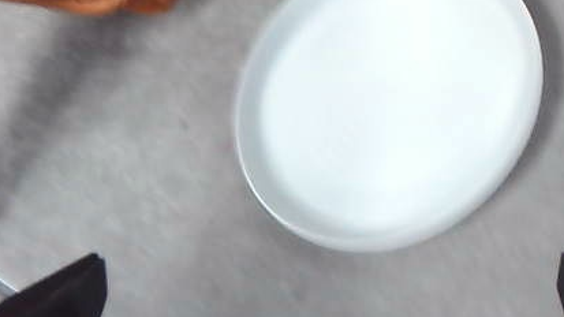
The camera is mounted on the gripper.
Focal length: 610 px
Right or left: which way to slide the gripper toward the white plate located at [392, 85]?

Right

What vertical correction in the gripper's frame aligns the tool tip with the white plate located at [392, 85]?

Down by 0.037 m

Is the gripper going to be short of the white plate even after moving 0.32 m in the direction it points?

No

